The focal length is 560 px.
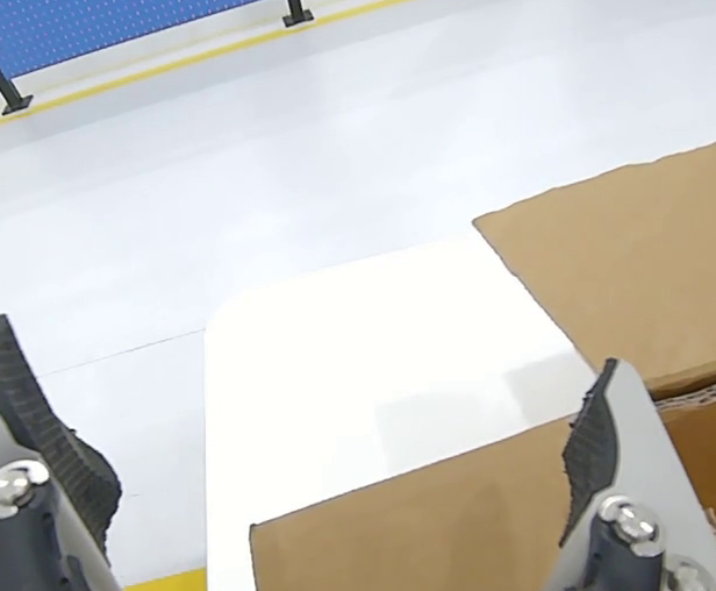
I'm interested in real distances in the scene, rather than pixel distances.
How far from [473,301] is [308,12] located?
2510 millimetres

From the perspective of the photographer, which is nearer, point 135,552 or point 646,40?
point 135,552

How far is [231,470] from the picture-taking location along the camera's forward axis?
0.35m

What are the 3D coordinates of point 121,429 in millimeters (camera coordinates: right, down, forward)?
(-531, 300, 1196)

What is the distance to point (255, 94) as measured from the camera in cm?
214.8

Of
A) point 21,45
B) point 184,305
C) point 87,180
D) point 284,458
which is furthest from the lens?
point 21,45

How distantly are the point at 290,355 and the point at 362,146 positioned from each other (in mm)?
1471

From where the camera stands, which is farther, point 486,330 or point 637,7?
point 637,7

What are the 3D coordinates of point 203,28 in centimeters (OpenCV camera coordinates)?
(-69.8, -121.1, 254.1)

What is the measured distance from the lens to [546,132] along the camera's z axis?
5.582 ft

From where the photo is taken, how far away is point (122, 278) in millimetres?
1535

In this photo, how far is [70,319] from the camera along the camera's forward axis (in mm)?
1459

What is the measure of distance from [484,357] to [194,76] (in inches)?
91.26

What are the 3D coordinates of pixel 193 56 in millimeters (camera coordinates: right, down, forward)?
(-737, -1073, 2508)

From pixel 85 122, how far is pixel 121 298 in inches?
44.78

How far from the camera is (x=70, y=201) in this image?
6.057ft

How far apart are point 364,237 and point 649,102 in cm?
97.1

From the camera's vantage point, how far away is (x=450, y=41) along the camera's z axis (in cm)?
221.0

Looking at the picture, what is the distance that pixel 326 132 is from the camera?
6.177 feet

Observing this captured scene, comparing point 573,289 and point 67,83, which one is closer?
point 573,289

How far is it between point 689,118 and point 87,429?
5.915 feet

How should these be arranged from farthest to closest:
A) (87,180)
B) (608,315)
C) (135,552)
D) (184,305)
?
1. (87,180)
2. (184,305)
3. (135,552)
4. (608,315)

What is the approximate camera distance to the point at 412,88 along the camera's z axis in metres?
2.00
